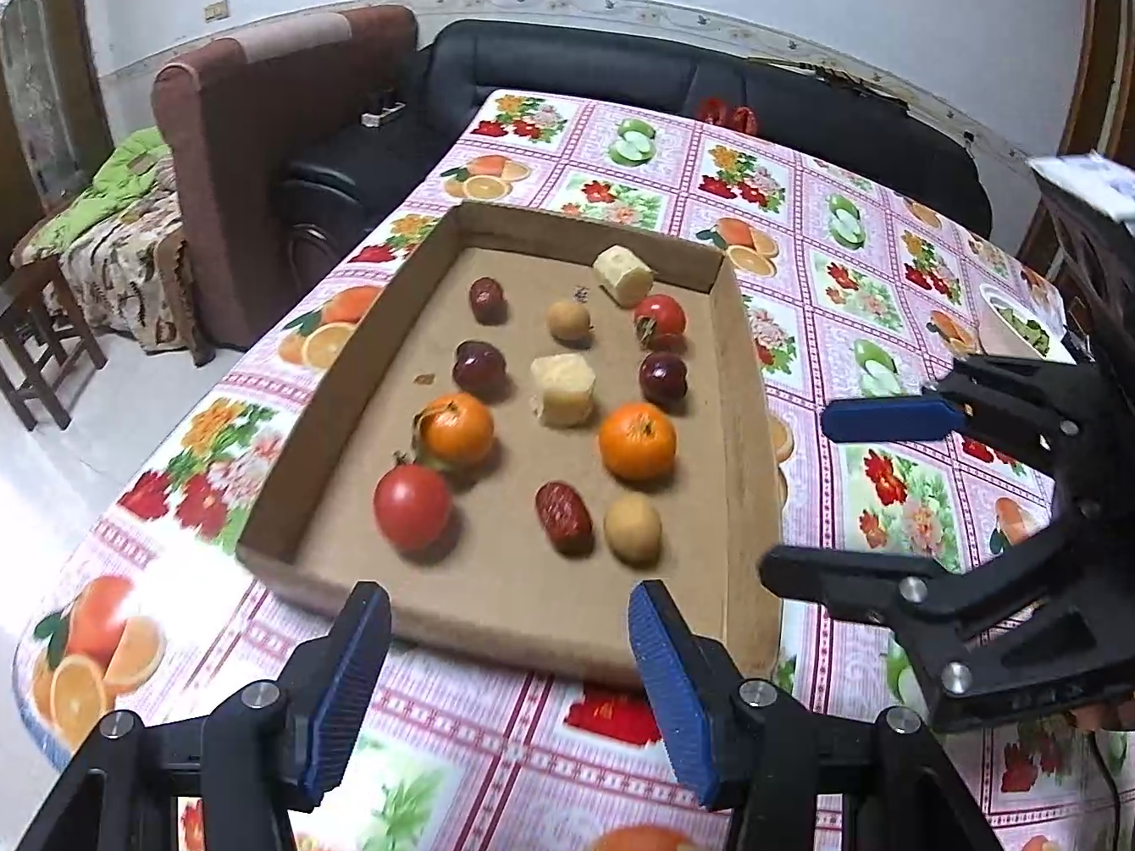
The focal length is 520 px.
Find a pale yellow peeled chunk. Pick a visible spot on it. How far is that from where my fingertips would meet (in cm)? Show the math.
Where the fingertips would meet: at (507, 593), depth ≈ 13.1 cm
Pale yellow peeled chunk: at (565, 381), depth ≈ 24.8 cm
Forward = object depth - fingertip depth = 24.8 - 13.1 = 11.7 cm
Right of the fingertips ≈ 2.8 cm
Down from the fingertips ≈ -7.1 cm
Straight-line distance = √(forward² + right² + down²) = √(11.7² + 2.8² + (-7.1)²) = 14.0 cm
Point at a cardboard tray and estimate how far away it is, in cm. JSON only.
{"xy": [503, 599], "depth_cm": 20.6}
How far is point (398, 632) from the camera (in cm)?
18.3
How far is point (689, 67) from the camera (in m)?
1.105
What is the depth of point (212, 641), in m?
0.183
